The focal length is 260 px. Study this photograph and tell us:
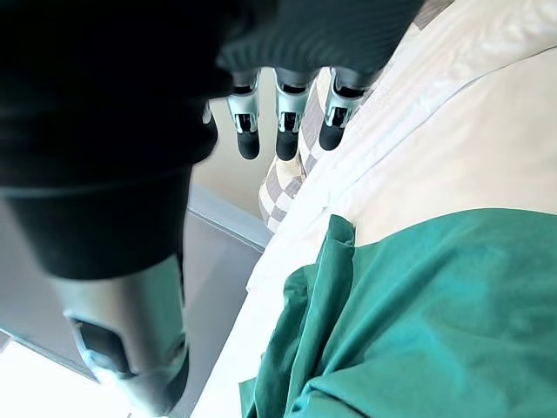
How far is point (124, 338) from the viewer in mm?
67

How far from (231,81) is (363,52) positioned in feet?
0.139

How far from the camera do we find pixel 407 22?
0.072 meters

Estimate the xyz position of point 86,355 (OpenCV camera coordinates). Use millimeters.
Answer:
(-51, 38, 71)

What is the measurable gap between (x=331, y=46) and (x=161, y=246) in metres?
0.069

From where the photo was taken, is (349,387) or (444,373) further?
(349,387)

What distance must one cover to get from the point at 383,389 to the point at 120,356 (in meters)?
0.115

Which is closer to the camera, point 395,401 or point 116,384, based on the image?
point 116,384

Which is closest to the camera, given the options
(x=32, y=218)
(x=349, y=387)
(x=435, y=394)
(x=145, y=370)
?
(x=32, y=218)

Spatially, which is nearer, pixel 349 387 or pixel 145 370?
pixel 145 370

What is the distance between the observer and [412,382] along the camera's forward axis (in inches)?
4.39

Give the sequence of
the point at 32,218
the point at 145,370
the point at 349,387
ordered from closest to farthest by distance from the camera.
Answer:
the point at 32,218, the point at 145,370, the point at 349,387

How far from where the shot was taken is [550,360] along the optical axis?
7.5 centimetres

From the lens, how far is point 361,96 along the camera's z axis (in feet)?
0.394

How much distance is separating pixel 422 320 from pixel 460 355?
2.4cm

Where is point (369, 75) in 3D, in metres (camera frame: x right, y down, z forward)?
(0.034, -0.050, 0.091)

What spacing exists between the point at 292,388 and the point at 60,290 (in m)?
0.192

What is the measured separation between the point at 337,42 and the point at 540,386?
0.114m

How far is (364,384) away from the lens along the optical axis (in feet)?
0.441

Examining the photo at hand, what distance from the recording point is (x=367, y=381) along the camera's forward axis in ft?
0.438

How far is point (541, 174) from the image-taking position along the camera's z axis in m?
0.118

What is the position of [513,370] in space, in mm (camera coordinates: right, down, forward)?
(77, 48, 81)

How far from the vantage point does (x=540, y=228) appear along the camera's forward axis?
10.4 centimetres
